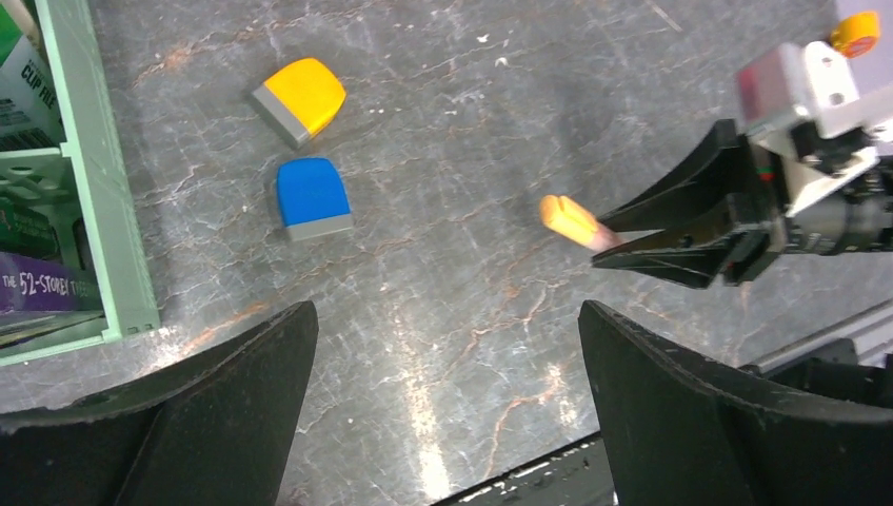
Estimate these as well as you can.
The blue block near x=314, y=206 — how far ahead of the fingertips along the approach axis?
13.0 cm
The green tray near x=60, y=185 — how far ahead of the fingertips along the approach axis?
9.0 cm
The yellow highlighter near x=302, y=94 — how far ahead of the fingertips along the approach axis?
19.0 cm
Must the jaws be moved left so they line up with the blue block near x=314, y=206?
yep
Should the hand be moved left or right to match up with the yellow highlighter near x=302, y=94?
left
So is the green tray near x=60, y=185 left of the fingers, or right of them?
left
